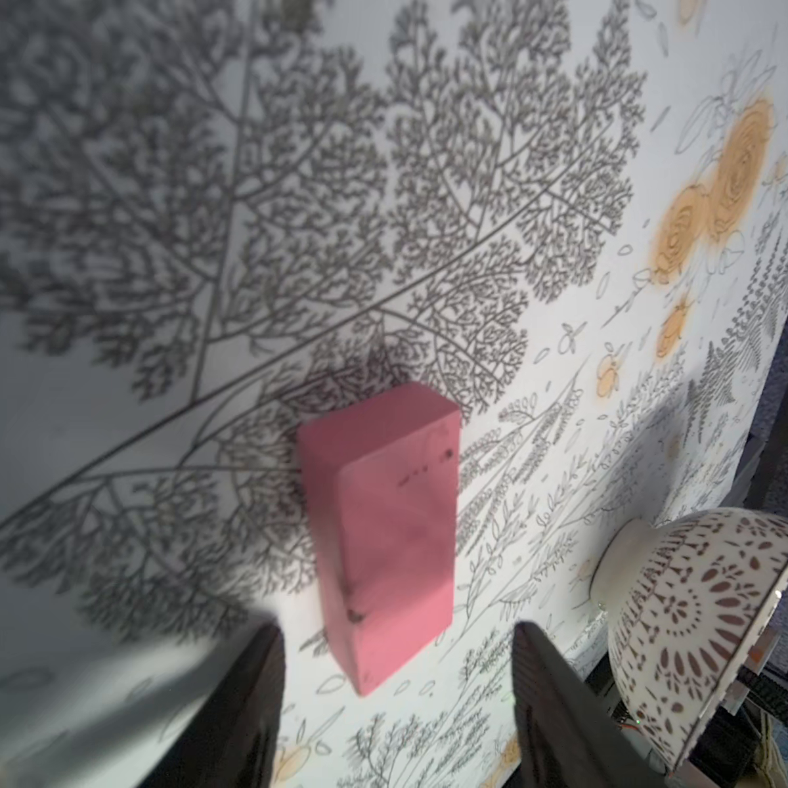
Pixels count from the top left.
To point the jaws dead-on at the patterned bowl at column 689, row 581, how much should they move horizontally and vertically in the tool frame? Aligning the claw with the patterned bowl at column 689, row 581 in gripper coordinates takes 11.6 cm to the right and 5.2 cm down.
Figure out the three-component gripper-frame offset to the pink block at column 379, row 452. 0.2 cm to the left, 4.6 cm up and 0.0 cm back in the gripper frame.
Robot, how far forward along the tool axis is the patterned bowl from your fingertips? Looks like 6.1 cm.
